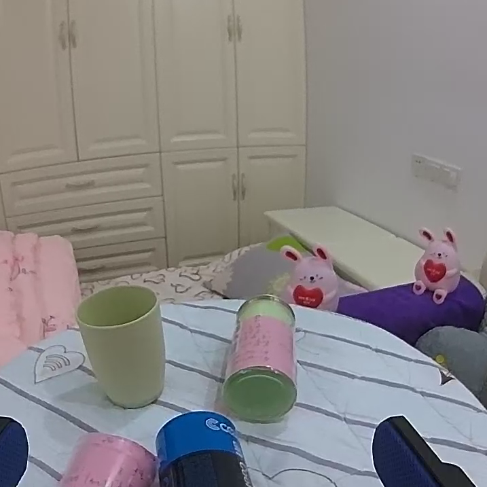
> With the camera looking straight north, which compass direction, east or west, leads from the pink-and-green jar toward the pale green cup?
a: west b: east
a
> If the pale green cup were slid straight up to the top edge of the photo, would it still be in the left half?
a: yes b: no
a
